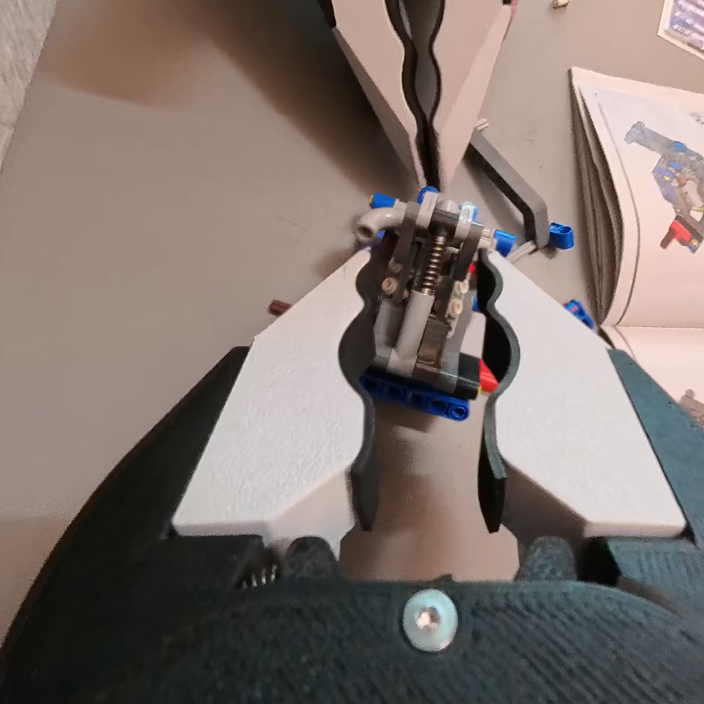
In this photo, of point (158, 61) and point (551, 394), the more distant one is point (158, 61).
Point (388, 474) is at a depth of 17.9 cm.
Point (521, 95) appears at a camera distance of 20.5 cm.
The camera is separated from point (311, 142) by 19.2 cm.
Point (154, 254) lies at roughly 18.1 cm from the camera.
